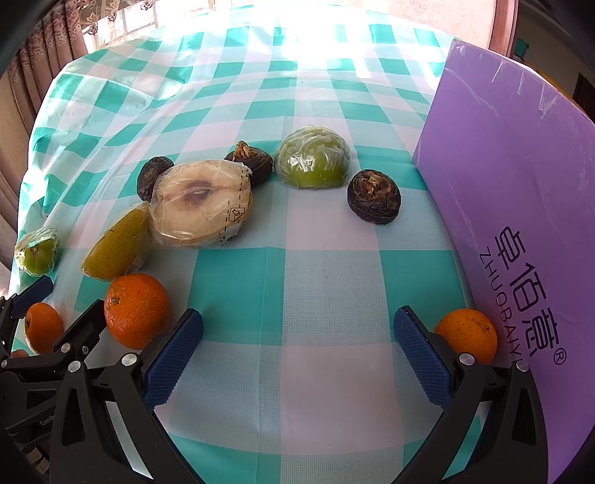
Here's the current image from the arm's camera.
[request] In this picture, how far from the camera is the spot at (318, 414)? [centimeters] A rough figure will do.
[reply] approx. 9 cm
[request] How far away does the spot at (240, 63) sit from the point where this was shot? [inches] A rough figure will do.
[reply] approx. 14 in
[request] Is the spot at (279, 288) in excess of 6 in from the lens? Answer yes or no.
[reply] no
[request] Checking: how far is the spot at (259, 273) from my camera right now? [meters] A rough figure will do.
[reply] approx. 0.13 m
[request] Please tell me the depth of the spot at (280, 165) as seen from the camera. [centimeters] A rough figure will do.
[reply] approx. 15 cm
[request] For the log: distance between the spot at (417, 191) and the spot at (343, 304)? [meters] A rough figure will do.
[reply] approx. 0.11 m
